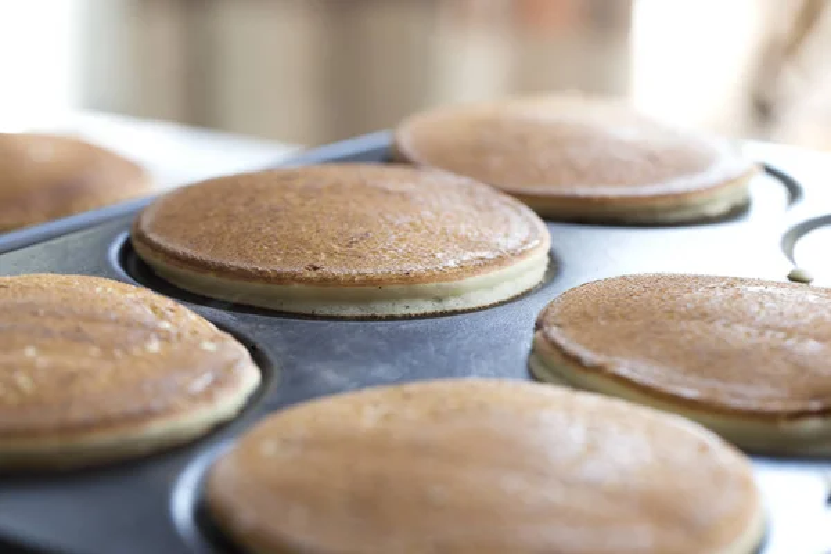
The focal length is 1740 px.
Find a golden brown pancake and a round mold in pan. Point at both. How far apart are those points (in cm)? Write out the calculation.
Golden brown pancake: pixel (348, 240), depth ≈ 40.7 cm
Round mold in pan: pixel (164, 287), depth ≈ 40.7 cm
Offset across the image ≈ 4.4 cm
Depth offset = 40.7 - 40.7 = 0.0 cm
Straight-line distance = √(offset across the image² + depth offset²) = √(4.4² + 0.0²) = 4.4 cm
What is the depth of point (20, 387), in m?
0.33
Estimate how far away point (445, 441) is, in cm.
31.2
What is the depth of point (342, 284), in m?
0.39
